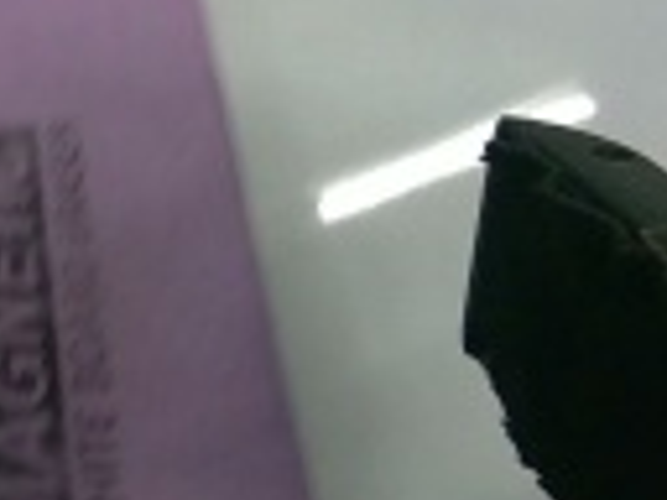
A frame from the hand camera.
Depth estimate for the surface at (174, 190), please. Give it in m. Approx. 0.123 metres.
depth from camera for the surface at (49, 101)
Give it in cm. Approx. 12.6 centimetres.
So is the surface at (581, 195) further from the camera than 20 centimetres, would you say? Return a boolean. False
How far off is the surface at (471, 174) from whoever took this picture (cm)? Approx. 16.4 centimetres.
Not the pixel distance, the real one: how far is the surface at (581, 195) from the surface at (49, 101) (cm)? Approx. 6.2 centimetres.
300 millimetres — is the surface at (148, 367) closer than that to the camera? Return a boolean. True
